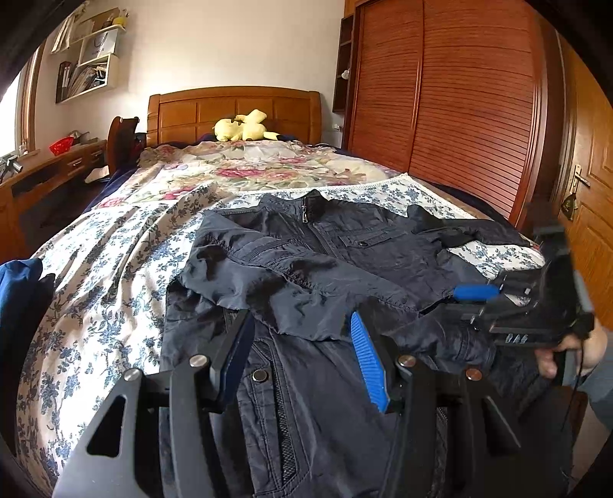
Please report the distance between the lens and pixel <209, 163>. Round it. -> The depth is 1.11 m.
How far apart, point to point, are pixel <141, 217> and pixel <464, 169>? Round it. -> Best guess: 1.21 m.
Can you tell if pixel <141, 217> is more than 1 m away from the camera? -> no
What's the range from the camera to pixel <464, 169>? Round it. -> Roughly 0.81 m.
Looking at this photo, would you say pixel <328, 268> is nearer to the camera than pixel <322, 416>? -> no
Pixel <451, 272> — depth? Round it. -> Its depth is about 0.38 m.
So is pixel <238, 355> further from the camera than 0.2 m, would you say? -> no
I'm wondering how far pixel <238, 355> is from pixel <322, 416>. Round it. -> Around 0.12 m.
